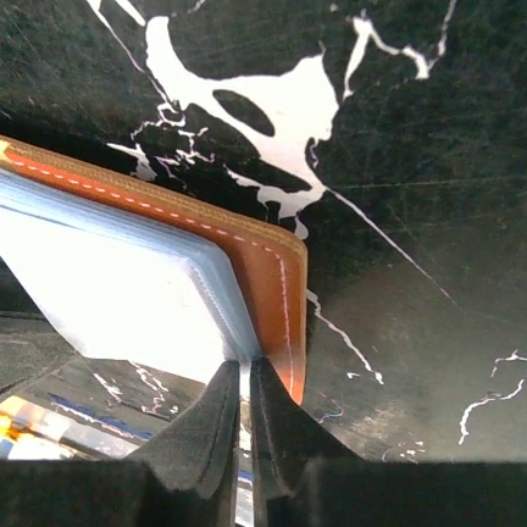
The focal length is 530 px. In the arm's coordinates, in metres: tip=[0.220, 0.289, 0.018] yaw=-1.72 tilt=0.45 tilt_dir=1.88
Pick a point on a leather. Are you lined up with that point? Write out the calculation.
Leather: pixel (266, 250)
Spot straight below the gripper: (253, 345)
Error right in the image ≈ 0.004 m
Error up in the image ≈ 0.059 m
Image right, in the arm's axes = (cos(yaw), sin(yaw)) = (cos(-1.72), sin(-1.72)) = (-0.149, -0.989)
Image up, in the arm's axes = (-sin(yaw), cos(yaw)) = (0.989, -0.149)
Move = error right * image right + error up * image up = 0.004 * (-0.149, -0.989) + 0.059 * (0.989, -0.149) = (0.058, -0.013) m
Target = tip + move = (0.220, 0.289) + (0.058, -0.013) = (0.278, 0.276) m
Length of the move = sqrt(0.058^2 + (-0.013)^2) = 0.059 m
Lined up (within 0.02 m)? 0.059 >= 0.02, so no
